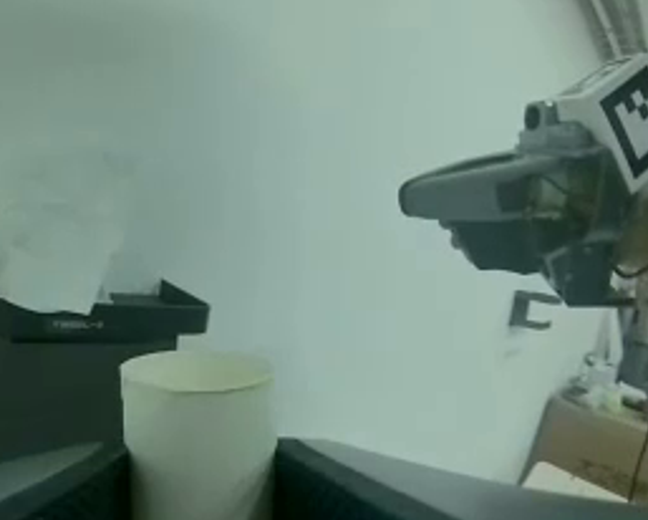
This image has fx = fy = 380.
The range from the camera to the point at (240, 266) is 15.5 inches.
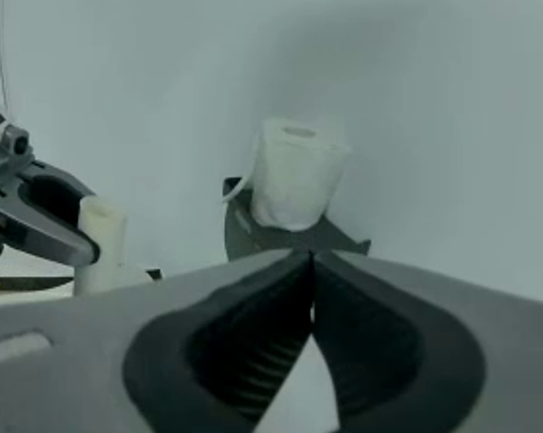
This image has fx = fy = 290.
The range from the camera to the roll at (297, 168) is 12.2 inches.
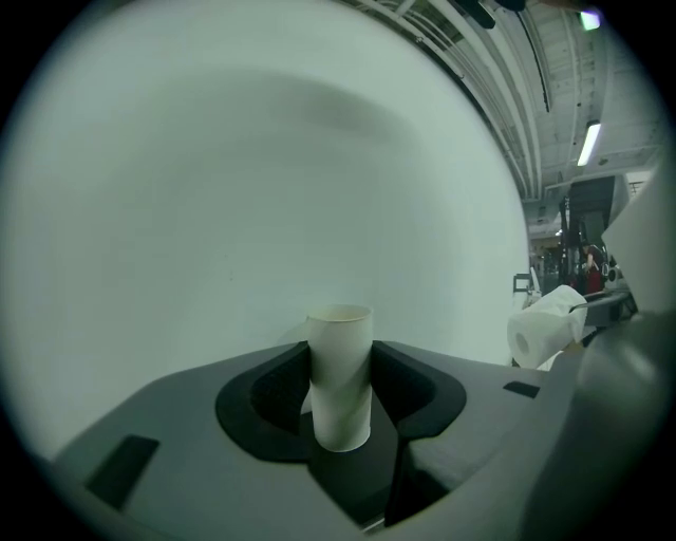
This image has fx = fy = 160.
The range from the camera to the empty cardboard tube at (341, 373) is 3.4 inches.
